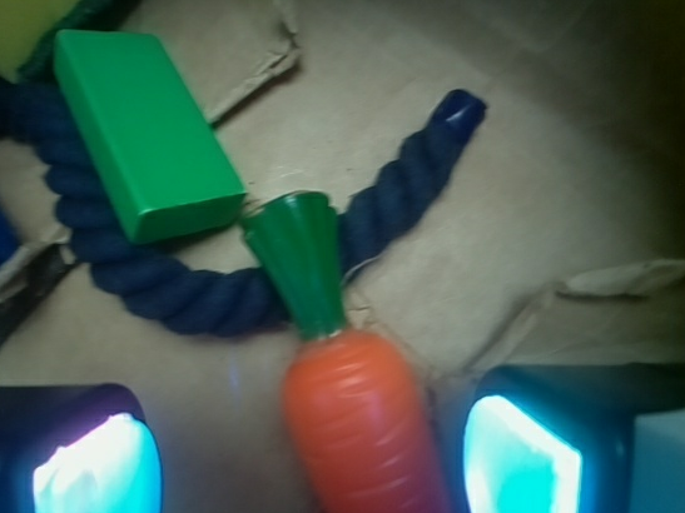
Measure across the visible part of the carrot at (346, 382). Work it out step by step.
Actual size ~ 2.8 cm
Edge pixels: (283, 401), (408, 365)
Size in the image = sqrt((408 - 283)**2 + (401 - 365)**2) = 130 px
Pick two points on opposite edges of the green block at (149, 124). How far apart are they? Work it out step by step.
Actual size ~ 3.1 cm
Edge pixels: (89, 152), (196, 104)
Size in the image = sqrt((196 - 89)**2 + (152 - 104)**2) = 117 px
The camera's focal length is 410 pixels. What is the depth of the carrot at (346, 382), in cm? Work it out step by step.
Distance = focal length * actual size / size in the image = 410 * 2.8 / 130 = 8.8 cm
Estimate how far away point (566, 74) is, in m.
0.10
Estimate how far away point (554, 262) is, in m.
0.11
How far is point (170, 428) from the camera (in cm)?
11.3
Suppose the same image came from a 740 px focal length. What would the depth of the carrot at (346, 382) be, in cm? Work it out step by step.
Distance = focal length * actual size / size in the image = 740 * 2.8 / 130 = 15.9 cm
